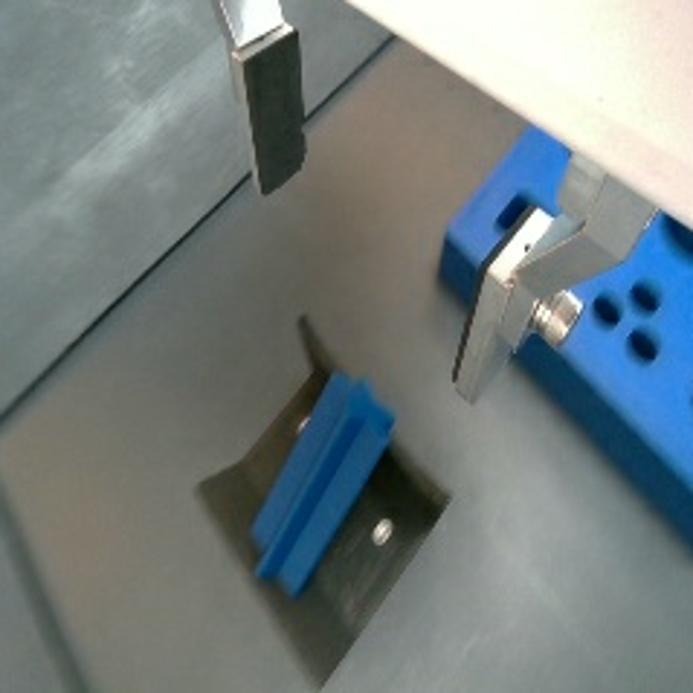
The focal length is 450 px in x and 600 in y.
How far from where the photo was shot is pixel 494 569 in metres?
0.30

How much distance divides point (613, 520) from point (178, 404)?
0.32 metres

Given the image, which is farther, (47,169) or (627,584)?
(47,169)

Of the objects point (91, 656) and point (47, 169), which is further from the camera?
point (47, 169)

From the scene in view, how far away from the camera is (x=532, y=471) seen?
0.32 metres

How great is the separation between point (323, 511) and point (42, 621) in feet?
0.68

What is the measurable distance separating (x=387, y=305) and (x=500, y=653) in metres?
0.20

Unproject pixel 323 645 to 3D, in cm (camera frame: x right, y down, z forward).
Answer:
(-1.4, 13.3, 26.7)

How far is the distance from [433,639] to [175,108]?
35.8 centimetres

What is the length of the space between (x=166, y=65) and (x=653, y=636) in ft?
1.52

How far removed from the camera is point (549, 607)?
288 mm

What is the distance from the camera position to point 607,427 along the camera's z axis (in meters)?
0.29

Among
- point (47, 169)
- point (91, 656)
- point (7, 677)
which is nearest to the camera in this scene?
point (7, 677)

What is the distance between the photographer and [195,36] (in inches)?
14.57

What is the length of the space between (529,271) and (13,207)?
380 mm

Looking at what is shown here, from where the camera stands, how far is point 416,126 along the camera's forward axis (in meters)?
0.41

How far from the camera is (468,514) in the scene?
1.014ft

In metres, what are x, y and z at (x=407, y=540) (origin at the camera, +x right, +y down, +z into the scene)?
(0.040, 0.097, 0.299)

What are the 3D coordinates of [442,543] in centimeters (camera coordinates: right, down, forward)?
(6.4, 10.0, 30.5)

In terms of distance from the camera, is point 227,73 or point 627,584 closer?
point 627,584

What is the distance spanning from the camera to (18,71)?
0.33m

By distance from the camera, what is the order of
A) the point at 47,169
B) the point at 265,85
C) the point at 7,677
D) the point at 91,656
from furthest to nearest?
the point at 47,169 → the point at 91,656 → the point at 7,677 → the point at 265,85

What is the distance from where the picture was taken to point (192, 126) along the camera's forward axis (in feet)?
1.24
